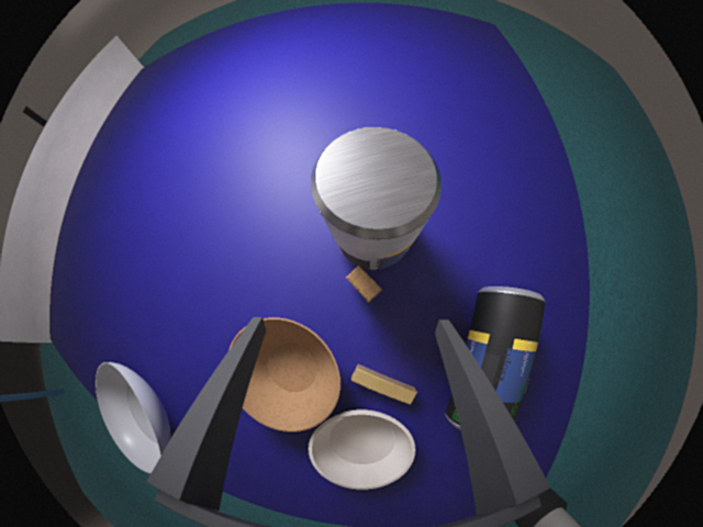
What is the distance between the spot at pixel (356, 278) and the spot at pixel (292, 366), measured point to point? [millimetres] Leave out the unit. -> 115
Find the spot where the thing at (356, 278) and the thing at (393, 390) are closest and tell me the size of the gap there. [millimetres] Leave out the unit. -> 59
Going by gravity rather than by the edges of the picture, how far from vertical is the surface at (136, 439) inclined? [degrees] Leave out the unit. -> 38
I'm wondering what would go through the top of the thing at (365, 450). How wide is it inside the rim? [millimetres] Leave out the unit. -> 92
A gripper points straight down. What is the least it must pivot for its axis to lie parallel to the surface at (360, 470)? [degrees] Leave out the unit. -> 33
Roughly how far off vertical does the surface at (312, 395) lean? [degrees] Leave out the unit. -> 47
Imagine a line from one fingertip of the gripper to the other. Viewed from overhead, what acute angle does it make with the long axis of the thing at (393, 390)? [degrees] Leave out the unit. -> 24
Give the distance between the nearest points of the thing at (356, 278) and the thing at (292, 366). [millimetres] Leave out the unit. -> 47
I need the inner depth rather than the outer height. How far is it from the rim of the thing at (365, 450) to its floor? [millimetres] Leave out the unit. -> 26
